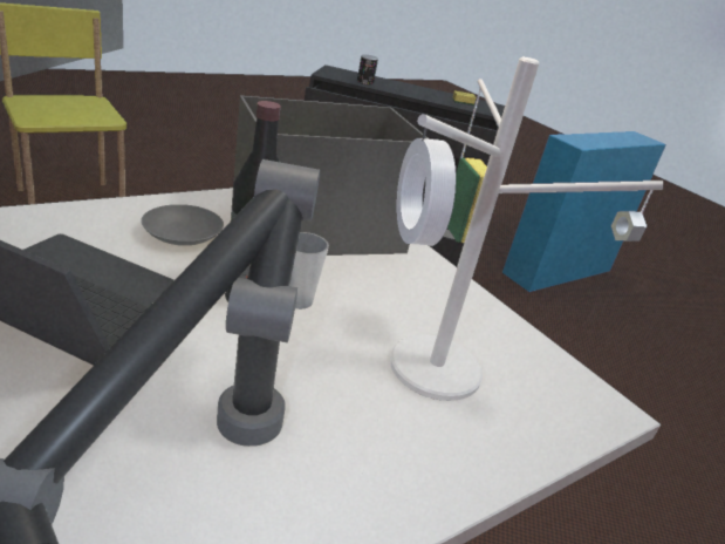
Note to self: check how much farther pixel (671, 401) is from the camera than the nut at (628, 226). 168.2 cm
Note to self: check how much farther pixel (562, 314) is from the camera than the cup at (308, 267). 192.7 cm
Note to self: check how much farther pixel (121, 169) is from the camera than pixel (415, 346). 186.1 cm
